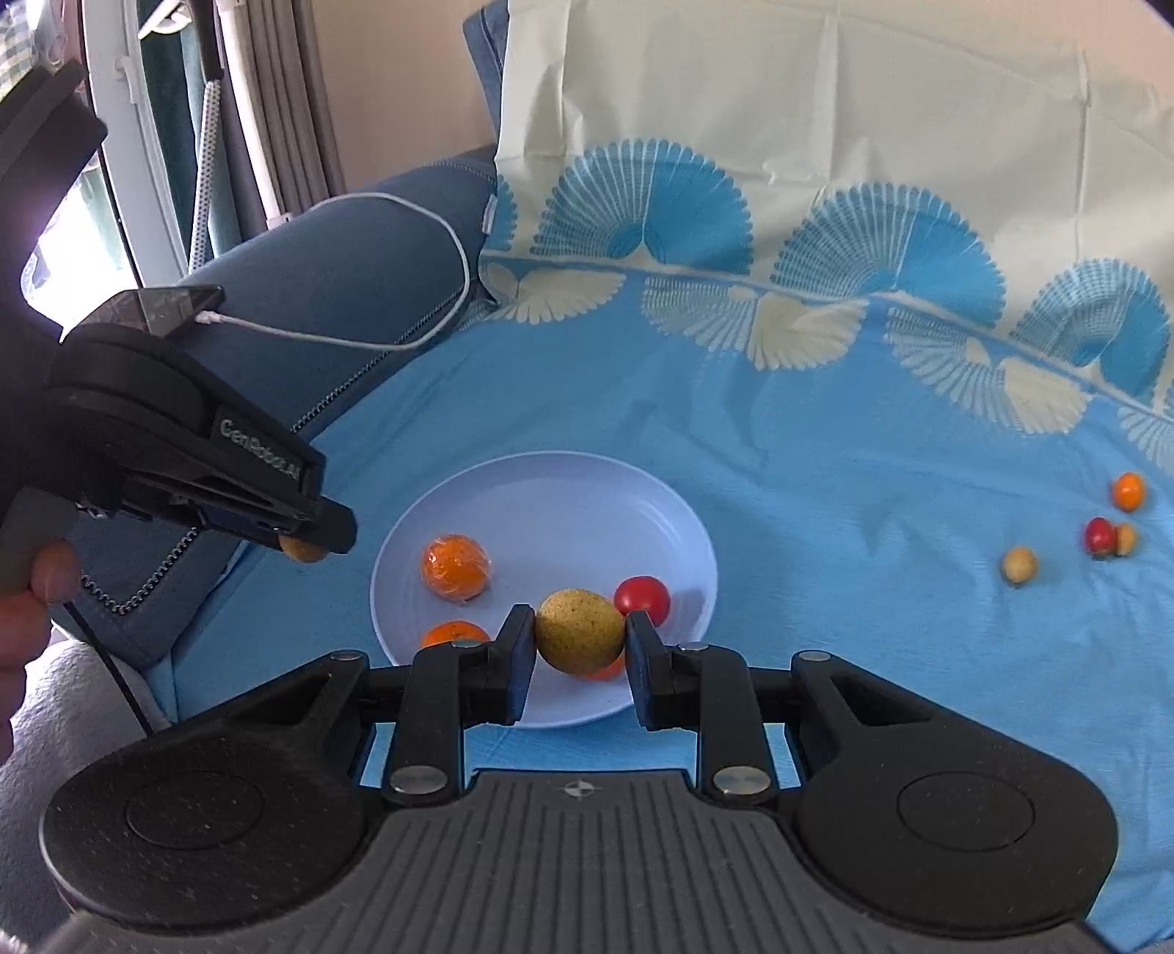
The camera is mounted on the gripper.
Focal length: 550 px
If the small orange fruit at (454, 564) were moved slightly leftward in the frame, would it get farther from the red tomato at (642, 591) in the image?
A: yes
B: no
A
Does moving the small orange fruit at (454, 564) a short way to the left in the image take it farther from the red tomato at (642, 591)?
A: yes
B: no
A
